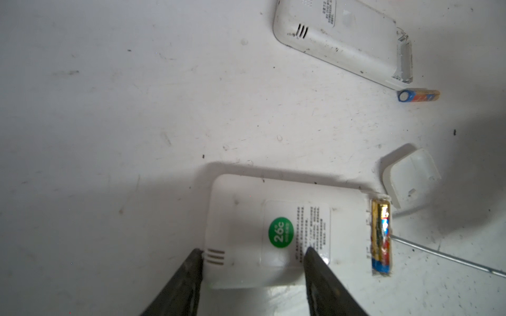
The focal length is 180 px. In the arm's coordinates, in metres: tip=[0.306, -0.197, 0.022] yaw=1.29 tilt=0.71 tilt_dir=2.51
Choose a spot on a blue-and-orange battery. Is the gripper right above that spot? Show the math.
Blue-and-orange battery: at (408, 95)
Spot straight below the gripper: (250, 256)
Gap right in the image ≈ 0.143 m
Gap up in the image ≈ 0.108 m
Image right, in the arm's axes = (cos(yaw), sin(yaw)) = (cos(1.29), sin(1.29)) = (0.277, 0.961)
Image up, in the arm's axes = (-sin(yaw), cos(yaw)) = (-0.961, 0.277)
Move = gap right × image right + gap up × image up = 0.143 × (0.277, 0.961) + 0.108 × (-0.961, 0.277) = (-0.064, 0.167) m
Goal = tip + move = (0.306, -0.197) + (-0.064, 0.167) = (0.242, -0.030) m
Distance to move = √((-0.064)² + 0.167²) = 0.179 m
Lined up (within 0.02 m)? 0.179 ≥ 0.02, so no
